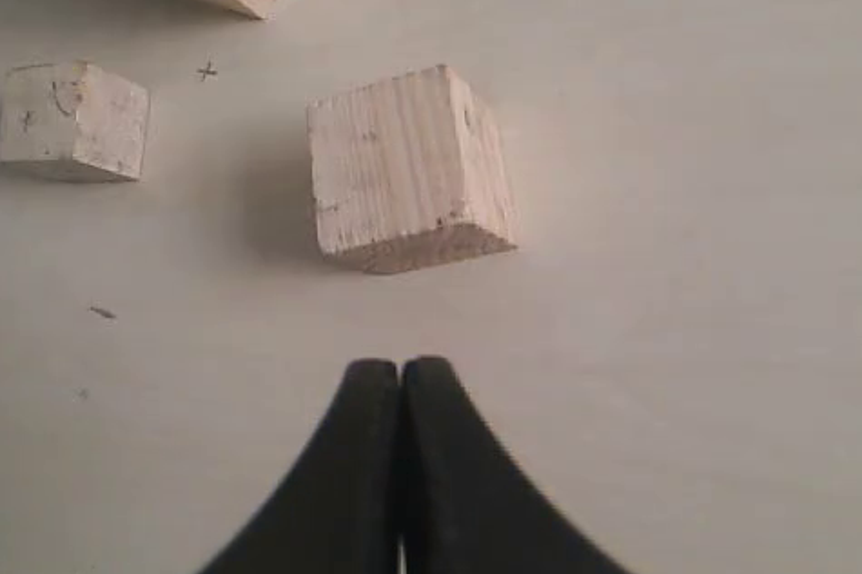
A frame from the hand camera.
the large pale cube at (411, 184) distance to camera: 26.7 centimetres.
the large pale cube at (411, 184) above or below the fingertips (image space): Above.
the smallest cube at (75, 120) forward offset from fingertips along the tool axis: 23.1 centimetres.
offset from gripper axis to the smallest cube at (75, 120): 11.9 centimetres left, 2.6 centimetres down.
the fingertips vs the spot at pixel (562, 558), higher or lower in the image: Higher.
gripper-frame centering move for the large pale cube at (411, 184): 0.7 centimetres right, 2.2 centimetres down.
